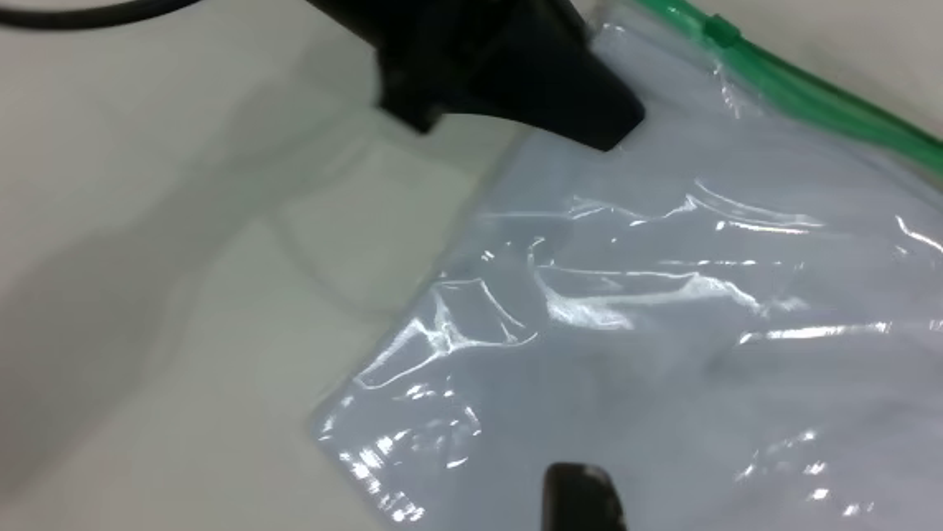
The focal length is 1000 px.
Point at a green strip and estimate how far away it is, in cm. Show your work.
Position in the image: (813, 101)
Edge pixels: (761, 95), (781, 59)
Size in the image = √((781 − 761)² + (95 − 59)²) = 41 px
Real size ≈ 1.7 cm
Depth = focal length × real size / size in the image = 1000 × 1.7 / 41 = 41.5 cm
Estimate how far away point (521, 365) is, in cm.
39.7
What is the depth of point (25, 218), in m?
0.562
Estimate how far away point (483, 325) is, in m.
0.412
